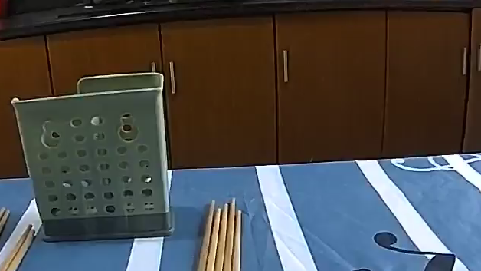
What's the camera depth reading for the green perforated utensil holder @ (94,146), in centimeters? Answer in a sentence.
The camera sees the green perforated utensil holder @ (94,146) at a depth of 40 centimeters.

what depth is the pale chopstick @ (209,226) at
(in centimeters) Answer in a sentence.
From the viewpoint of this photo, the pale chopstick @ (209,226) is 44 centimeters away.

Tell me the width of the green perforated utensil holder @ (94,146) in the real world. (in centimeters) Answer in a sentence.
The estimated width of the green perforated utensil holder @ (94,146) is 13 centimeters.

